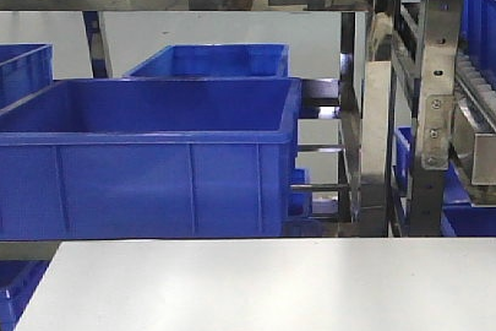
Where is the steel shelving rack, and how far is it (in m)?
(490, 167), 0.772 m
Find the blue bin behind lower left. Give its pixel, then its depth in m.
(206, 59), 1.616 m
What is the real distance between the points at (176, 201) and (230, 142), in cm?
13.0
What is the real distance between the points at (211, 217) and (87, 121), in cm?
45.6
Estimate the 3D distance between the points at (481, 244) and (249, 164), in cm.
35.1
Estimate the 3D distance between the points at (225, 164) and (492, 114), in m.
0.416
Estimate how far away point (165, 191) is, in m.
0.898
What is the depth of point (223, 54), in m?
1.615
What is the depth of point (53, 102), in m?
1.133
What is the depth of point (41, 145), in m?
0.880
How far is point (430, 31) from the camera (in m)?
0.834
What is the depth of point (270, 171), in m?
0.889
